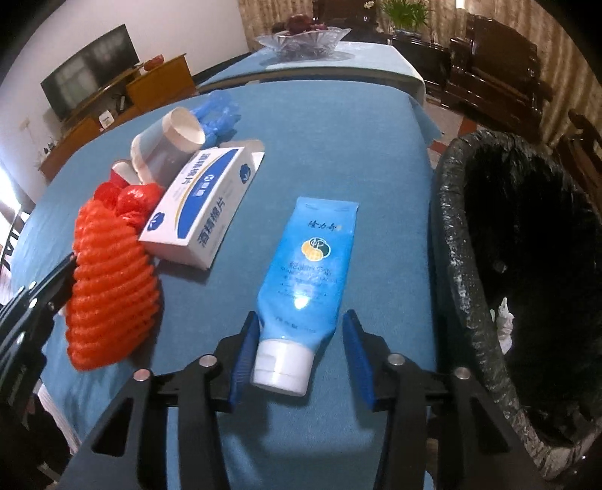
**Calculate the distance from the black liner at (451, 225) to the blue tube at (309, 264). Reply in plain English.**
The distance of the black liner from the blue tube is about 86 mm.

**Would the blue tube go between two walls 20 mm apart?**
No

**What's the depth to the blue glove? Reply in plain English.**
The scene depth at the blue glove is 227 mm.

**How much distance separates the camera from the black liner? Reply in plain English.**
The depth of the black liner is 111 mm.

